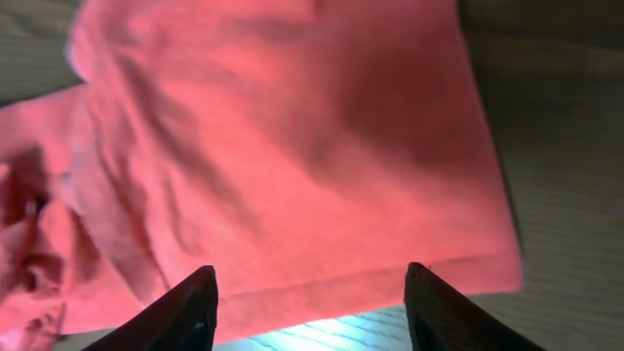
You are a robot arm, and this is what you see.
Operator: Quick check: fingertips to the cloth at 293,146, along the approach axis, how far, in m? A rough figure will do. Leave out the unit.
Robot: 0.09
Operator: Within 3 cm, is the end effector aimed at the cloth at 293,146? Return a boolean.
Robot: true
